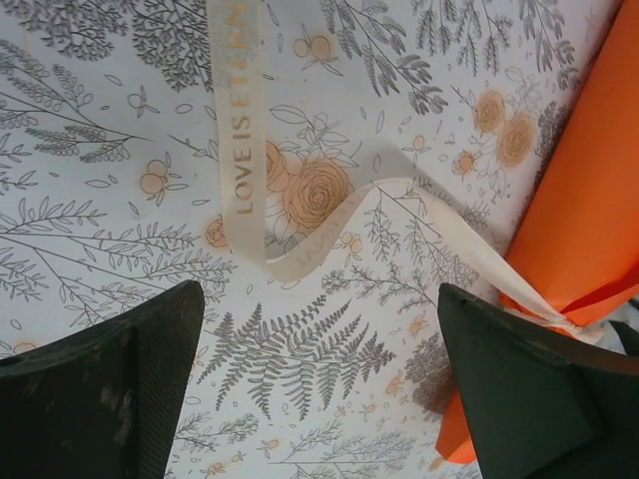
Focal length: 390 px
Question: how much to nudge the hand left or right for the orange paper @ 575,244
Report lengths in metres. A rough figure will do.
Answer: Probably 0.19 m right.

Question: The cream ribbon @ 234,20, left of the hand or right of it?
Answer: Left, no doubt.

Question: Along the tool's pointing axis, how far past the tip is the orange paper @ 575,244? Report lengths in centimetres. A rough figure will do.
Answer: About 11 cm, forward only.

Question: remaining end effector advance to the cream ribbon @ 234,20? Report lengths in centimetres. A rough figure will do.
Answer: Roughly 11 cm.

